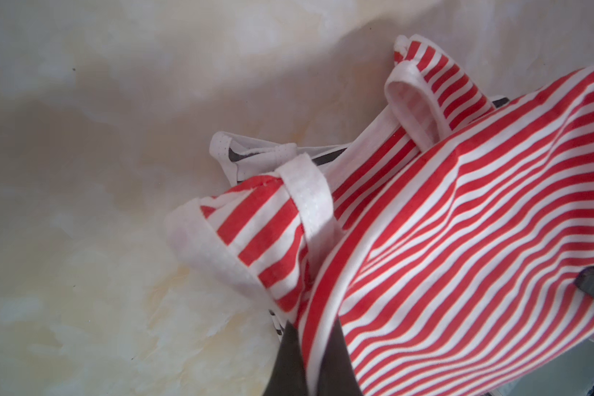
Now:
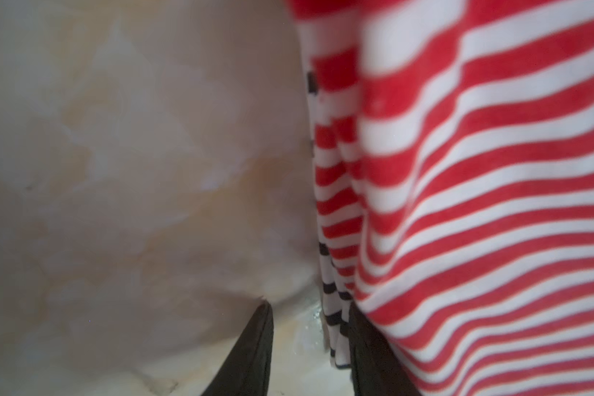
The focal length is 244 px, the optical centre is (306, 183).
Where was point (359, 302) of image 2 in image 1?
moved
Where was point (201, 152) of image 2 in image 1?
[215, 315]
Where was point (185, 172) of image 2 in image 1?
[208, 325]
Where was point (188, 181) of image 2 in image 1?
[209, 328]
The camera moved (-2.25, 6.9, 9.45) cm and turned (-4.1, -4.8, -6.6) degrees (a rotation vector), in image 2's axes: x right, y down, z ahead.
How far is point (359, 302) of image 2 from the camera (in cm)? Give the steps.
Same point in image 1: it moved, so can't triangulate
Estimated depth ≈ 7.6 cm
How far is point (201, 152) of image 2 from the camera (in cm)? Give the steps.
Same point in image 1: (215, 315)
Lens distortion: small, but non-square pixels can throw off triangulation
Estimated depth ≈ 7.0 cm
